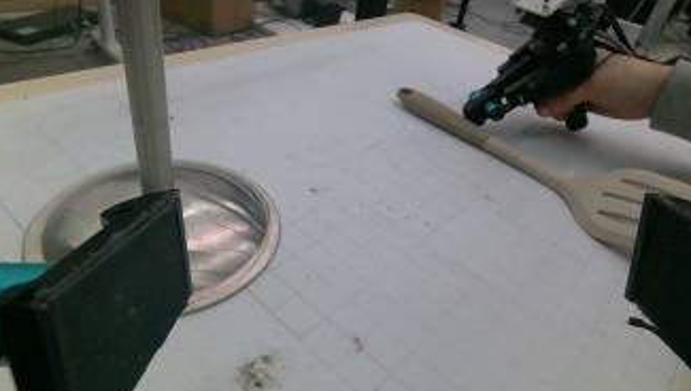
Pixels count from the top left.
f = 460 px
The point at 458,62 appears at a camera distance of 25.6 in.
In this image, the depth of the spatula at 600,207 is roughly 15.2 in.
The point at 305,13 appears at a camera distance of 92.5 in.
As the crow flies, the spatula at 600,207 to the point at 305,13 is 87.5 in.
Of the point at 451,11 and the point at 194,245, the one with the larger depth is the point at 451,11.
